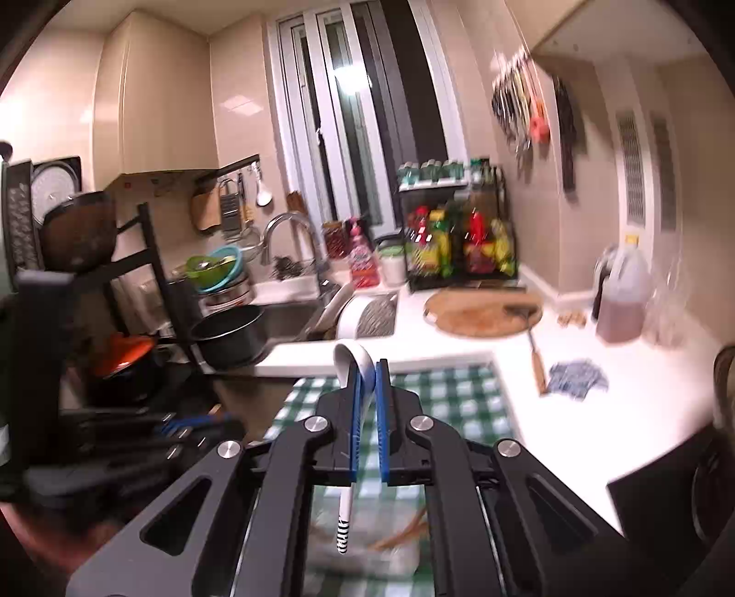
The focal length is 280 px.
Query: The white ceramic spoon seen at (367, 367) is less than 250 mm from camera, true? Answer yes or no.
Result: yes
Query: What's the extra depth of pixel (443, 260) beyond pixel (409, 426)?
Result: 891 mm
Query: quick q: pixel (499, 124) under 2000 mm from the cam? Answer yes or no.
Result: yes
